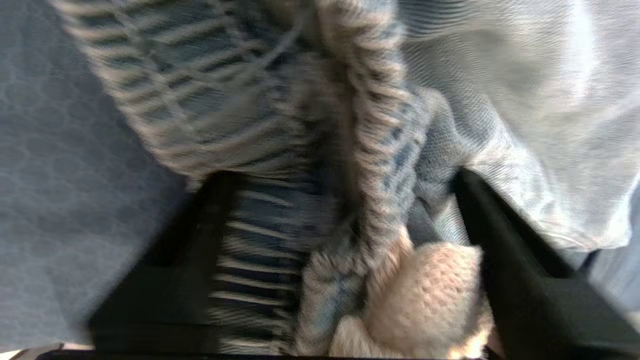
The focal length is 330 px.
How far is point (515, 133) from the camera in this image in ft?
0.474
